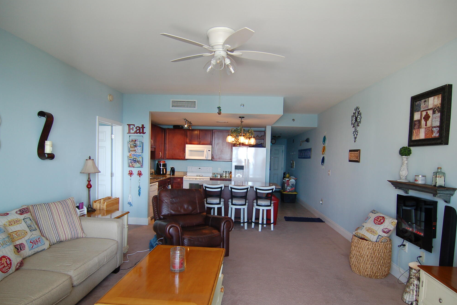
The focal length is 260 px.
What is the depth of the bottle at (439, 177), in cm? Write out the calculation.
Edges: (439, 166), (438, 186)
Real size ≈ 20.3 cm
Apparent size = √((439 - 438)² + (186 - 166)²) = 20 px
Distance = focal length × real size / apparent size = 260 × 20.3 / 20 = 263.9 cm
